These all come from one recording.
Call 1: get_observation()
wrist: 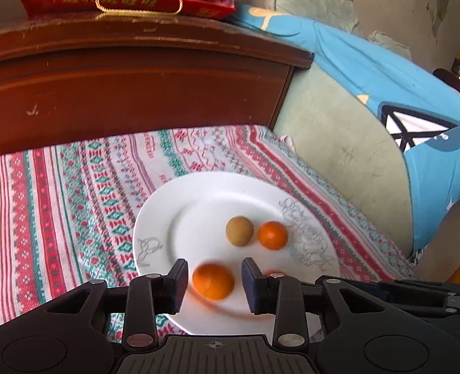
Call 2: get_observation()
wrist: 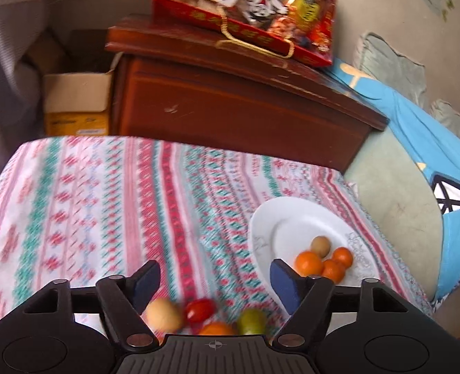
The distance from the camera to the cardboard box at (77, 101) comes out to 379 millimetres.
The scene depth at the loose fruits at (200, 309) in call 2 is 194 millimetres.
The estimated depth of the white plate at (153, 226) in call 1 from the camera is 222 millimetres.
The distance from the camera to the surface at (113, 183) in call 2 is 283 millimetres.
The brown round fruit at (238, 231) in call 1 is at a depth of 232 millimetres.
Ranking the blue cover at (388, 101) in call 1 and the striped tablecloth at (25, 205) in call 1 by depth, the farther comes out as the blue cover.
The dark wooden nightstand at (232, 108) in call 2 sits 349 millimetres from the camera.
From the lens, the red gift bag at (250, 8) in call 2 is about 418 millimetres away.
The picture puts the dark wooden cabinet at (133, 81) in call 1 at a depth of 266 millimetres.
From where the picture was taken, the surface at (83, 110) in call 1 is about 253 millimetres away.
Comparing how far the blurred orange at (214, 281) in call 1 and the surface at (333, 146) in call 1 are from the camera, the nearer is the blurred orange at (214, 281) in call 1.
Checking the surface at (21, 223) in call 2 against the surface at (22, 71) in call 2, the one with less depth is the surface at (21, 223) in call 2.
